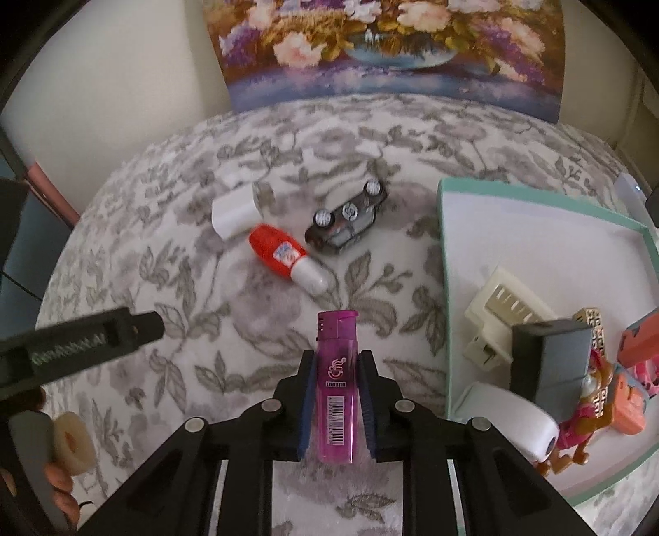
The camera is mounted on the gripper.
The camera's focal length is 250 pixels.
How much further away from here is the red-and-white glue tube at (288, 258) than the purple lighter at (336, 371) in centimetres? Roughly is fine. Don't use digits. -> six centimetres
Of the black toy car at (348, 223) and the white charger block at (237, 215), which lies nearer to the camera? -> the black toy car
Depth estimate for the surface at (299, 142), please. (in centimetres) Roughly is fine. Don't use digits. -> twenty-seven centimetres
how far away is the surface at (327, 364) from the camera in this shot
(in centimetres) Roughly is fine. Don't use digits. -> twelve centimetres
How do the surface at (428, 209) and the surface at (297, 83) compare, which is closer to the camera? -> the surface at (428, 209)
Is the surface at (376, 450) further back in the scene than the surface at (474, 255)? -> no
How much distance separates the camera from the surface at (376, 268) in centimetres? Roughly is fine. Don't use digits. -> eighteen centimetres
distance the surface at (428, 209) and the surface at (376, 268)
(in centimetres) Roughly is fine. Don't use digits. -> seven centimetres
